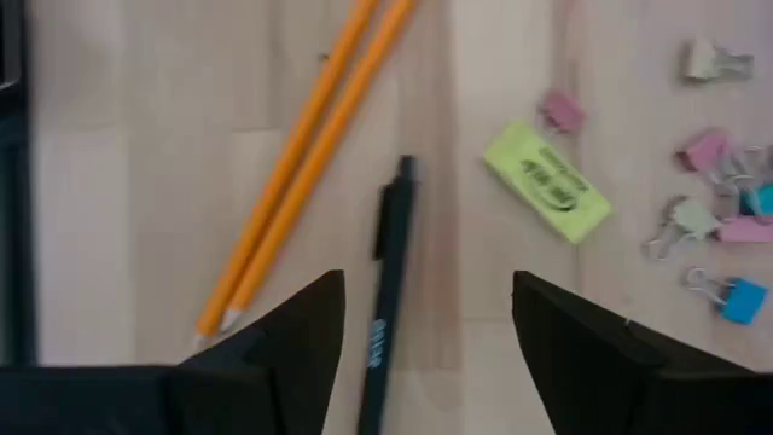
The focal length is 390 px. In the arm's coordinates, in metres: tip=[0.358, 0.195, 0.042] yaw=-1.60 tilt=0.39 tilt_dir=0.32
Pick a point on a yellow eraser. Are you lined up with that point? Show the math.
Yellow eraser: at (533, 169)
Where the gripper would land: (431, 266)
Gap right in the image ≈ 0.039 m
Gap up in the image ≈ 0.038 m
Image right, in the arm's axes = (cos(yaw), sin(yaw)) = (cos(-1.60), sin(-1.60)) = (-0.029, -1.000)
Image up, in the arm's axes = (-sin(yaw), cos(yaw)) = (1.000, -0.029)
Move = gap right × image right + gap up × image up = 0.039 × (-0.029, -1.000) + 0.038 × (1.000, -0.029) = (0.037, -0.040) m
New position = tip + move = (0.358, 0.195) + (0.037, -0.040) = (0.395, 0.155) m
Length of the move = √(0.037² + (-0.040)²) = 0.054 m
Lined up (within 0.02 m)? 0.054 ≥ 0.02, so no
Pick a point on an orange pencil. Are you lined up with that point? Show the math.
Orange pencil: at (309, 173)
Where the gripper would land: (431, 266)
Gap right in the image ≈ -0.049 m
Gap up in the image ≈ 0.037 m
Image right, in the arm's axes = (cos(yaw), sin(yaw)) = (cos(-1.60), sin(-1.60)) = (-0.029, -1.000)
Image up, in the arm's axes = (-sin(yaw), cos(yaw)) = (1.000, -0.029)
Move = gap right × image right + gap up × image up = -0.049 × (-0.029, -1.000) + 0.037 × (1.000, -0.029) = (0.038, 0.048) m
New position = tip + move = (0.358, 0.195) + (0.038, 0.048) = (0.396, 0.243) m
Length of the move = √(0.038² + 0.048²) = 0.061 m
Lined up (within 0.02 m)? 0.061 ≥ 0.02, so no
